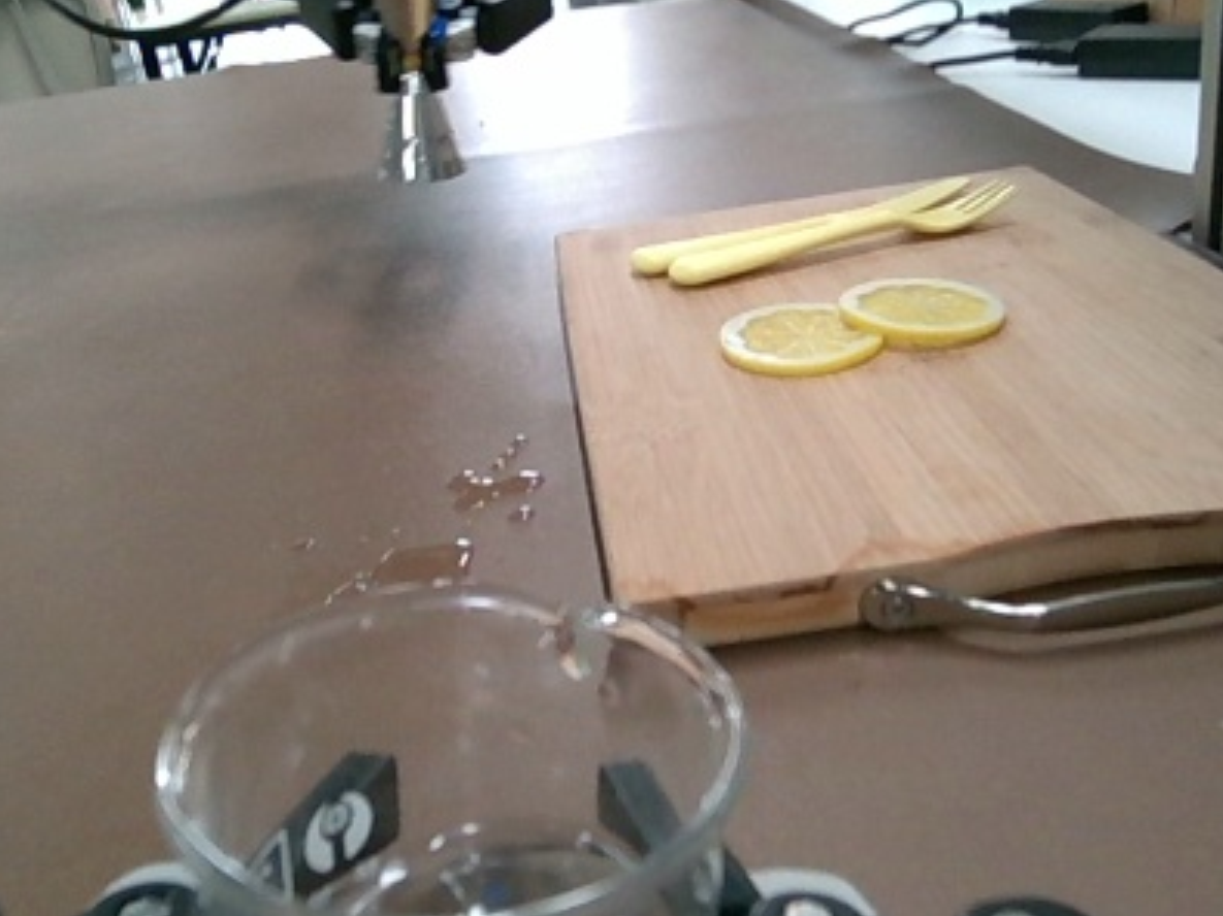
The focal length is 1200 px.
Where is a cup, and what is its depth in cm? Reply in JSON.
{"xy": [444, 803], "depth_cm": 14.1}
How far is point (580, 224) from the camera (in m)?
0.665
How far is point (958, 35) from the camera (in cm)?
108.7
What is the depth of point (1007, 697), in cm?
26.7
